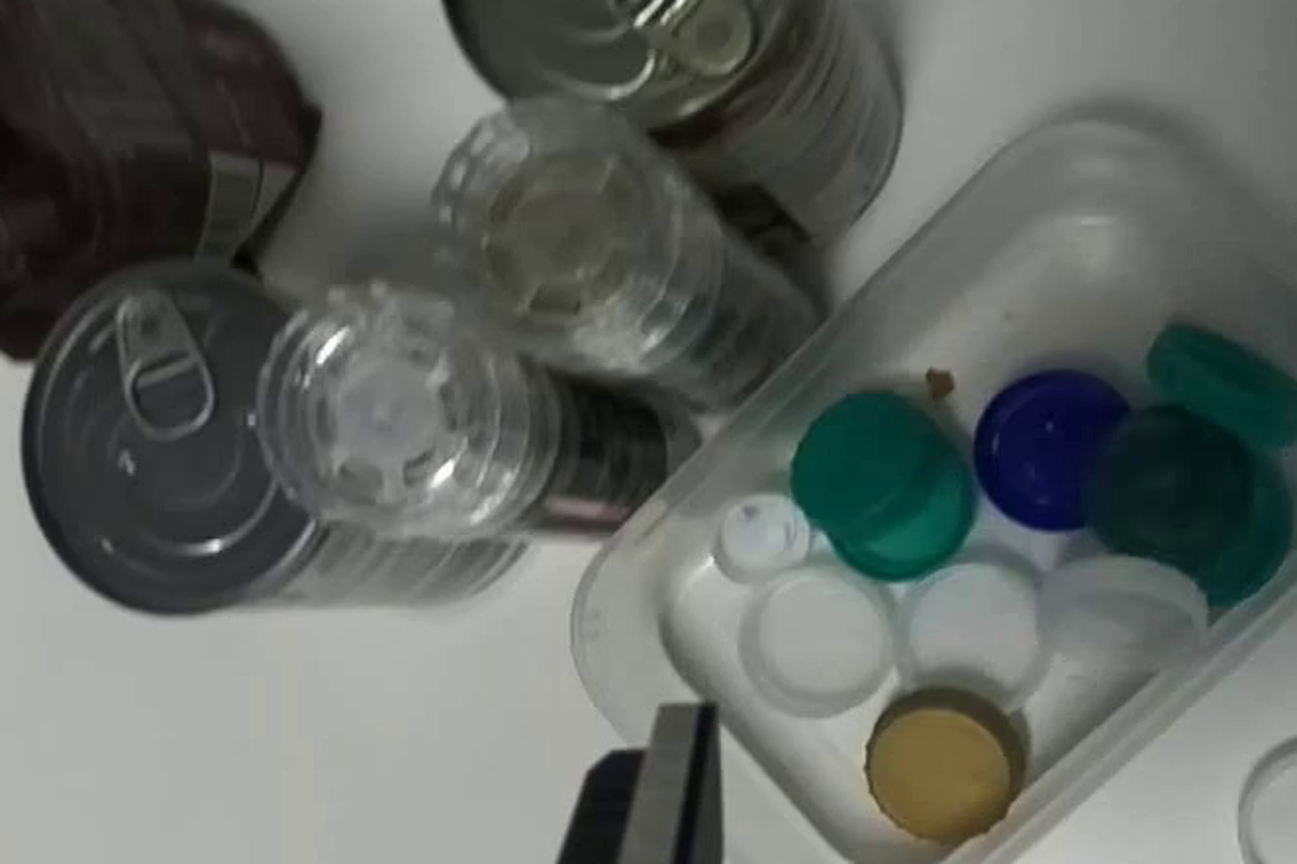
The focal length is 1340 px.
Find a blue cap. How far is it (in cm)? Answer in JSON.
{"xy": [1051, 418], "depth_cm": 32.6}
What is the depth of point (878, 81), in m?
0.32
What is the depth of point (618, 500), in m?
0.31
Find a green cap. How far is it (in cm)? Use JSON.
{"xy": [1215, 379], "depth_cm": 31.2}
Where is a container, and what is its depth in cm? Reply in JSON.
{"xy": [1104, 241], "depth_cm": 33.8}
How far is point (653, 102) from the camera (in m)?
0.25
